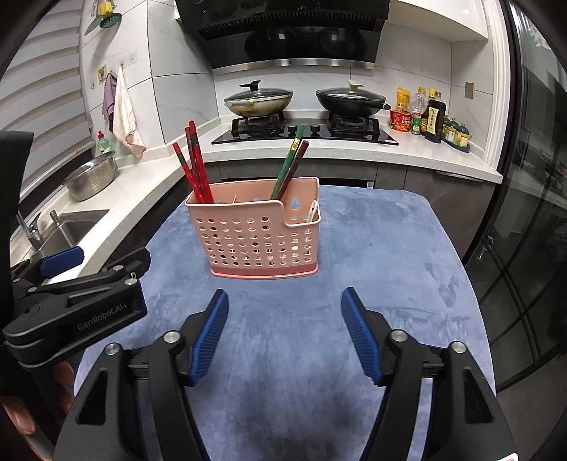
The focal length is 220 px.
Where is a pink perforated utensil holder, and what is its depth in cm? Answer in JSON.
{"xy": [252, 237], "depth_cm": 30.9}
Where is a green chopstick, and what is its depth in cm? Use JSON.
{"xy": [274, 191], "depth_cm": 31.4}
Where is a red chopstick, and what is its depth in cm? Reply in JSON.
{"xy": [176, 146], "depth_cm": 28.4}
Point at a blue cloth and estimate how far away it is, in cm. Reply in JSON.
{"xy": [286, 389], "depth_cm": 22.6}
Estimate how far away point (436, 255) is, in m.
0.37
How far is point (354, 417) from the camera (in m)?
0.19
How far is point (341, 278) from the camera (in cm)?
35.3
